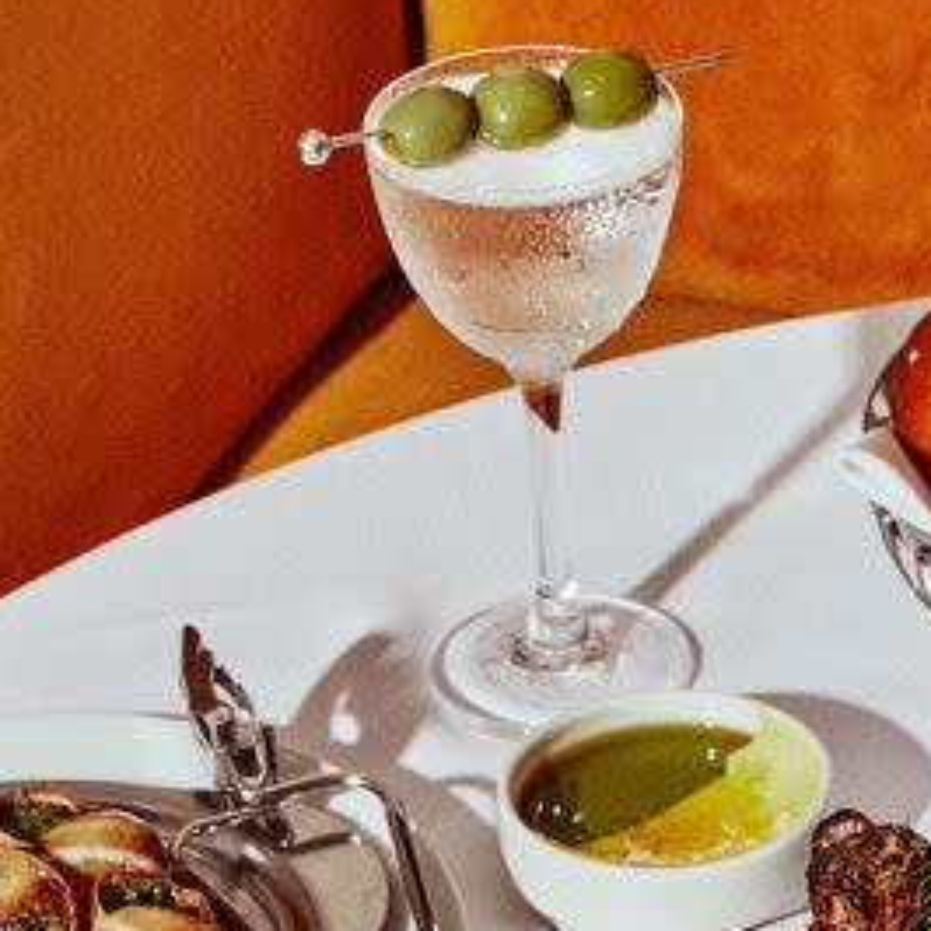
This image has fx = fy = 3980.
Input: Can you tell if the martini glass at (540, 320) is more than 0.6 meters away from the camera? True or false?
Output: true
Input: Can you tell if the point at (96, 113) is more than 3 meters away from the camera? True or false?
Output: false
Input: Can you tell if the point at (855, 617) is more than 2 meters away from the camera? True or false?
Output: false
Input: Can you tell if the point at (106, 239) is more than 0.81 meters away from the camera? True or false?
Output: true
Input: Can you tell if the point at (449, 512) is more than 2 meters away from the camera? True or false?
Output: false
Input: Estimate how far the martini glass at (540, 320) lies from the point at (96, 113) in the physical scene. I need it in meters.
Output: A string stretched from the point at (96, 113) to the martini glass at (540, 320) would measure 0.442 meters.
